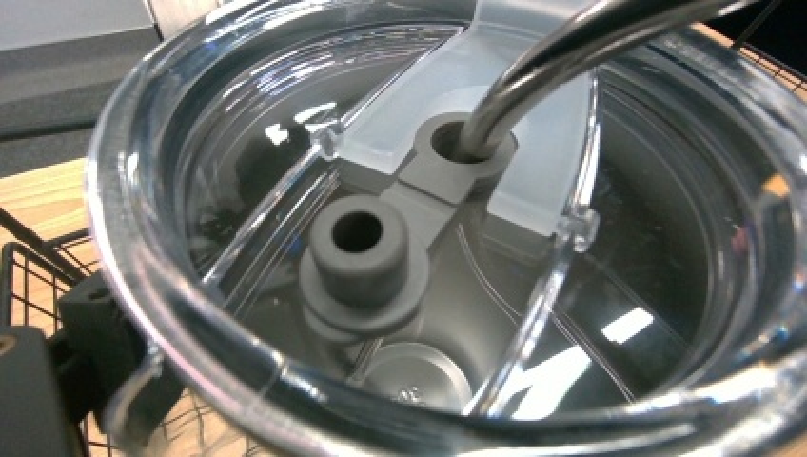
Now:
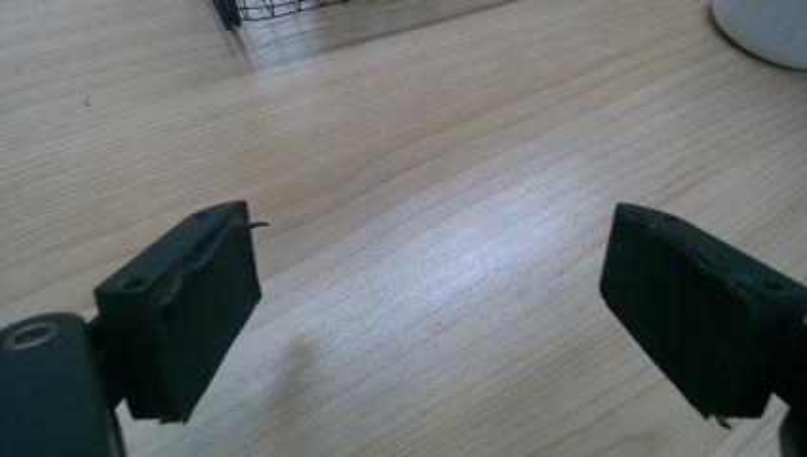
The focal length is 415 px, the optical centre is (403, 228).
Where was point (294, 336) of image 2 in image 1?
out of view
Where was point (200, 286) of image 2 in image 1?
on the gripper
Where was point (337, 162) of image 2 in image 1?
out of view
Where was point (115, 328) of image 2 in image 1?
on the gripper
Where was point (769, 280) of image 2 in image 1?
on the gripper
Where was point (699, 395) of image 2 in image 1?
on the gripper
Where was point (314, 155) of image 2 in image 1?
out of view
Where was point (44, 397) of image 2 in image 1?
on the gripper
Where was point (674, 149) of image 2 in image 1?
out of view
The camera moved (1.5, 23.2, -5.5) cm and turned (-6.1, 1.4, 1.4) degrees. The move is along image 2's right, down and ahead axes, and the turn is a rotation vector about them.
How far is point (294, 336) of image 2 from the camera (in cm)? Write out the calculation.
Same point in image 1: out of view, so can't triangulate
Depth by eye ≈ 13.2 cm
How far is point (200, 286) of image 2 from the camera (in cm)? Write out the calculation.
Same point in image 1: it moves with the camera, so can't triangulate
Depth by eye ≈ 7.5 cm
